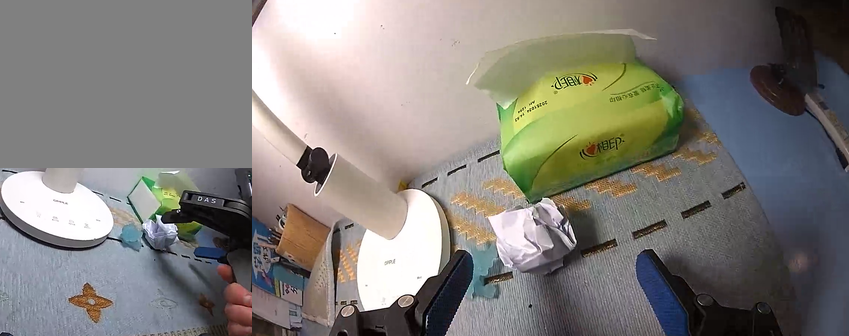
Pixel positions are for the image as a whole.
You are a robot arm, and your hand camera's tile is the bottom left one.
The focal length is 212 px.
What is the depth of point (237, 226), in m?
0.183
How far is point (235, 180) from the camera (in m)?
0.423
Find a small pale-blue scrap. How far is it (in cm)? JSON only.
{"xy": [132, 237], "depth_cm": 28.4}
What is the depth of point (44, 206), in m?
0.232
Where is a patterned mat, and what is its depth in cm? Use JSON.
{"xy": [37, 285], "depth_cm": 17.9}
